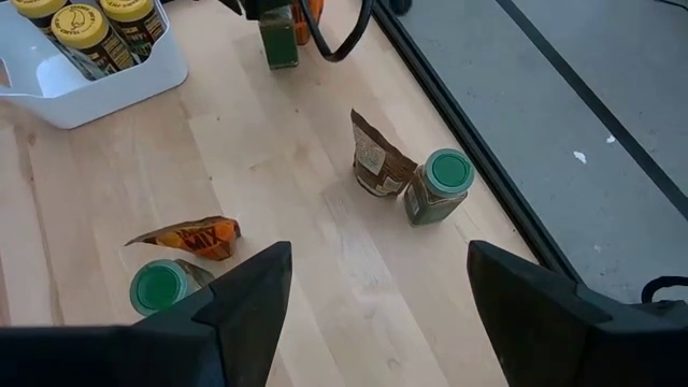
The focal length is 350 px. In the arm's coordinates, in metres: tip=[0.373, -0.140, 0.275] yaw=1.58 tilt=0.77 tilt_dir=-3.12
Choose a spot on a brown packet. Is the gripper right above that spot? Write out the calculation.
Brown packet: at (383, 167)
Where the gripper would land: (357, 317)
Offset right in the picture ≈ 0.025 m
Offset up in the picture ≈ 0.143 m
Picture right, in the arm's axes = (cos(yaw), sin(yaw)) = (cos(1.58), sin(1.58)) = (-0.009, 1.000)
Picture up, in the arm's axes = (-sin(yaw), cos(yaw)) = (-1.000, -0.009)
Move = offset right · picture right + offset up · picture up = 0.025 · (-0.009, 1.000) + 0.143 · (-1.000, -0.009) = (-0.143, 0.024) m
New position = tip + move = (0.373, -0.140) + (-0.143, 0.024) = (0.230, -0.116) m
Length of the move = √((-0.143)² + 0.024²) = 0.145 m
Lined up (within 0.02 m)? 0.145 ≥ 0.02, so no
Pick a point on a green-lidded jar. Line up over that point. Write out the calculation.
Green-lidded jar: at (435, 194)
Where the gripper would land: (357, 317)
Offset right in the picture ≈ 0.069 m
Offset up in the picture ≈ 0.101 m
Picture right, in the arm's axes = (cos(yaw), sin(yaw)) = (cos(1.58), sin(1.58)) = (-0.009, 1.000)
Picture up, in the arm's axes = (-sin(yaw), cos(yaw)) = (-1.000, -0.009)
Move = offset right · picture right + offset up · picture up = 0.069 · (-0.009, 1.000) + 0.101 · (-1.000, -0.009) = (-0.102, 0.068) m
New position = tip + move = (0.373, -0.140) + (-0.102, 0.068) = (0.271, -0.072) m
Length of the move = √((-0.102)² + 0.068²) = 0.123 m
Already lined up (within 0.02 m)? 0.123 ≥ 0.02, so no
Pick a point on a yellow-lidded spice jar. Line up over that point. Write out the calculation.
Yellow-lidded spice jar: at (80, 26)
Where the gripper would land: (357, 317)
Offset right in the picture ≈ -0.286 m
Offset up in the picture ≈ 0.270 m
Picture right, in the arm's axes = (cos(yaw), sin(yaw)) = (cos(1.58), sin(1.58)) = (-0.009, 1.000)
Picture up, in the arm's axes = (-sin(yaw), cos(yaw)) = (-1.000, -0.009)
Move = offset right · picture right + offset up · picture up = -0.286 · (-0.009, 1.000) + 0.270 · (-1.000, -0.009) = (-0.267, -0.288) m
New position = tip + move = (0.373, -0.140) + (-0.267, -0.288) = (0.106, -0.428) m
Length of the move = √((-0.267)² + (-0.288)²) = 0.393 m
Already lined up (within 0.02 m)? 0.393 ≥ 0.02, so no
